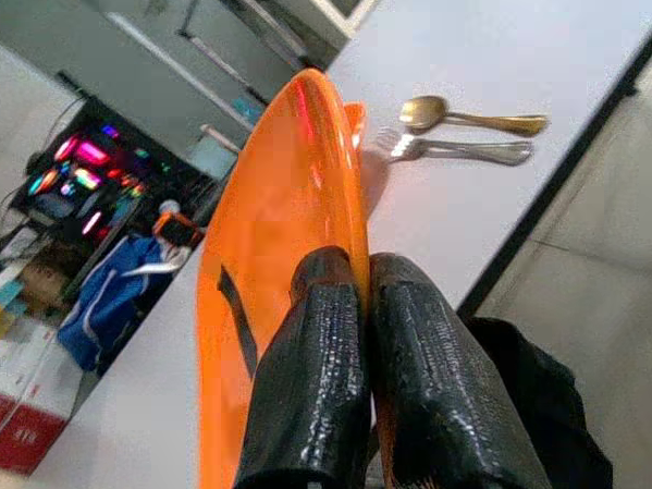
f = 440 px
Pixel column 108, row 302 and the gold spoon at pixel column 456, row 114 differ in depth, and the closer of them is the gold spoon at pixel column 456, row 114.
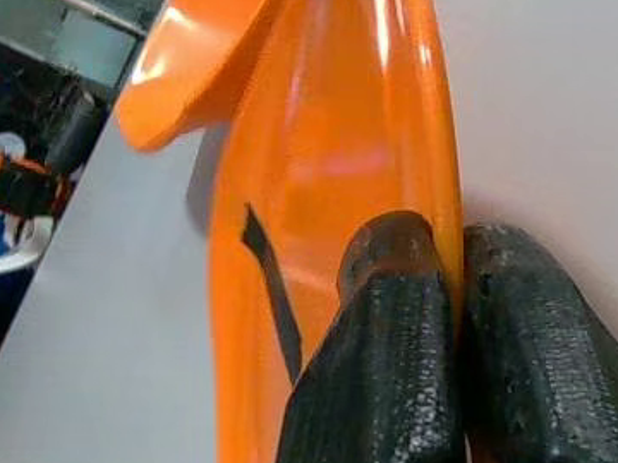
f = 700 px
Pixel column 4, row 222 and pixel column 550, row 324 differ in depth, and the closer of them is pixel column 550, row 324.
